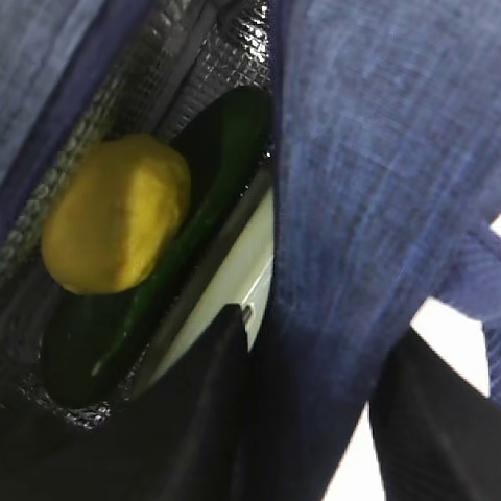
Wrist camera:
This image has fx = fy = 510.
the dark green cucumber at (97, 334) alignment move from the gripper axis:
79mm left, 45mm down
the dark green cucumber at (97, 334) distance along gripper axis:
67mm
